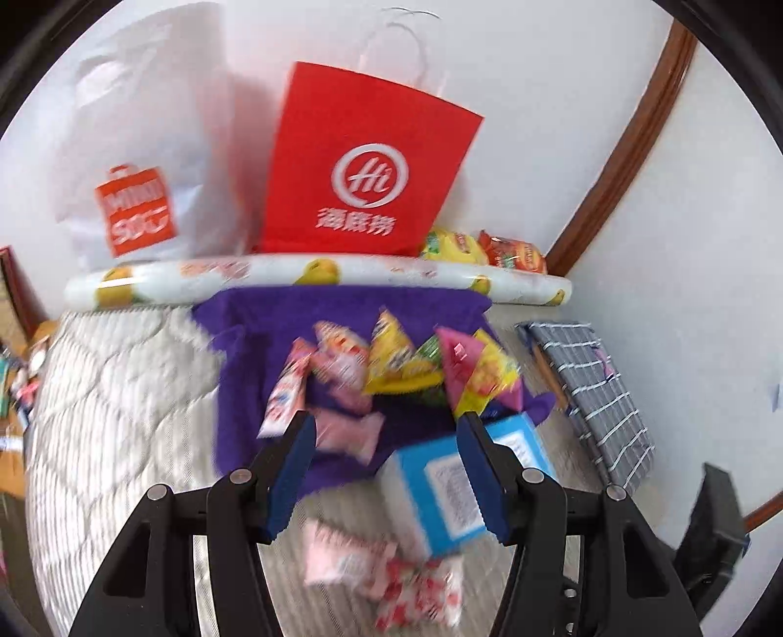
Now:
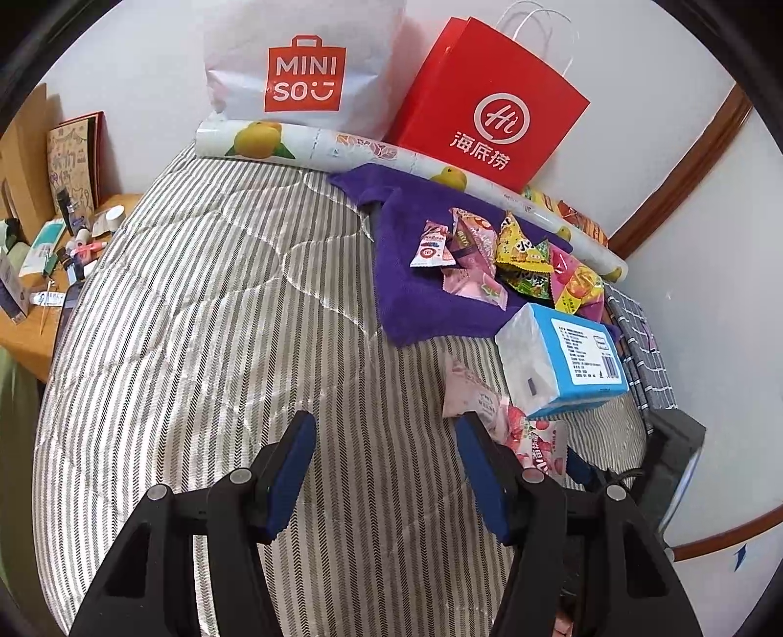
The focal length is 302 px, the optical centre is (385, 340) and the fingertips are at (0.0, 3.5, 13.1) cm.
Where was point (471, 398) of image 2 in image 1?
[334, 566]
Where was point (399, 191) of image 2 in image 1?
[243, 332]
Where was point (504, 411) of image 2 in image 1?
[384, 563]
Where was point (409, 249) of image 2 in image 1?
[260, 409]
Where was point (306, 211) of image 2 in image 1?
[168, 371]
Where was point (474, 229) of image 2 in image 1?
[332, 359]
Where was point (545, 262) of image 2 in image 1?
[432, 370]
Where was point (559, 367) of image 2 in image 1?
[432, 524]
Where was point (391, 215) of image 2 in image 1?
[236, 369]
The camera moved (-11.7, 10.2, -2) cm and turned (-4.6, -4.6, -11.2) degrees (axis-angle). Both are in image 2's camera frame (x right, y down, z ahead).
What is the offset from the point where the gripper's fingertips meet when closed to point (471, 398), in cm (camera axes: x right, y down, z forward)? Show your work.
Same point in image 1: (334, 566)
Lens distortion: too large to triangulate
Estimated depth ~ 21.3 cm
Right of the camera ~ 6.3 cm
Down from the camera ~ 4.2 cm
From the fingertips = (right, down, depth) - fingertips = (6.3, 4.2, 21.3) - (0.0, 3.5, 13.1) = (6.3, 0.7, 8.2) cm
Between the fingers? no
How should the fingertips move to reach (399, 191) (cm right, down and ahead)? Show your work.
Same point in image 1: (243, 332)
Lens distortion: too large to triangulate
Estimated depth ~ 27.6 cm
Right of the camera ~ 1.3 cm
Down from the camera ~ -15.0 cm
From the fingertips = (right, down, depth) - fingertips = (1.3, -15.0, 27.6) - (0.0, 3.5, 13.1) = (1.3, -18.5, 14.5) cm
Between the fingers? no
